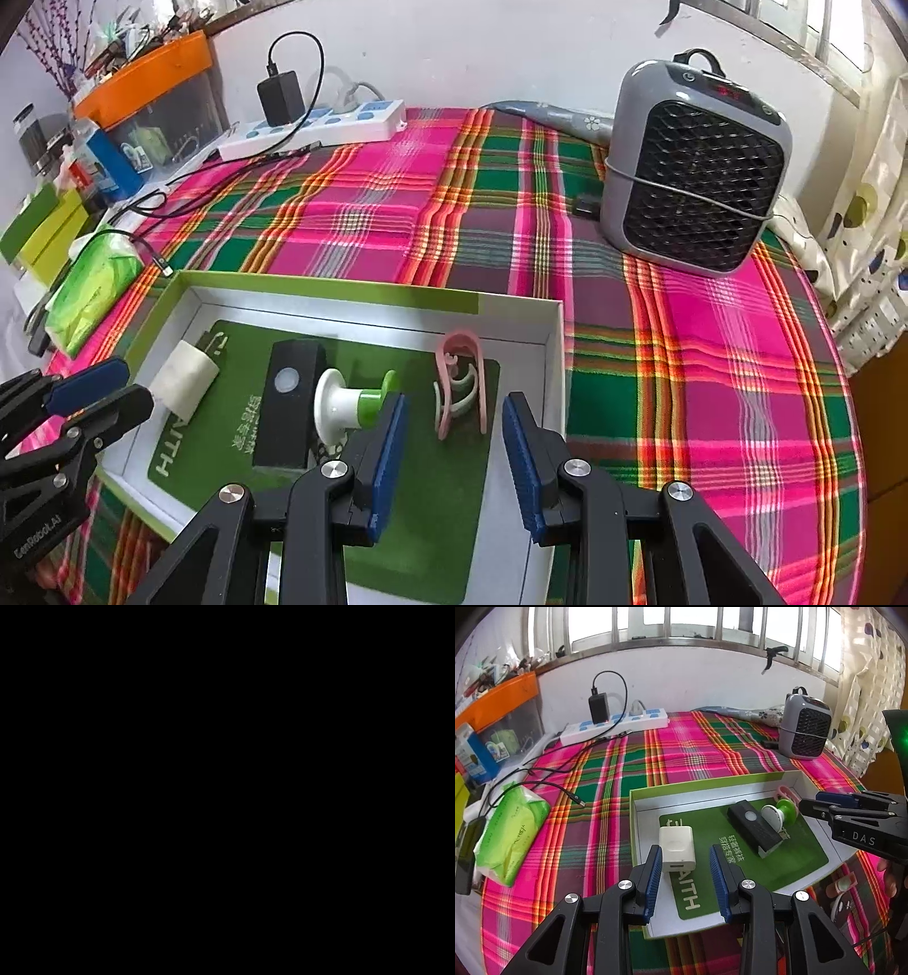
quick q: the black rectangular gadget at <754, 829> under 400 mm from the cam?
Yes.
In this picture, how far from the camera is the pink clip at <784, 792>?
217 mm.
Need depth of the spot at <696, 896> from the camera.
139 mm.
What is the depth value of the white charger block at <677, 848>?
153 mm.
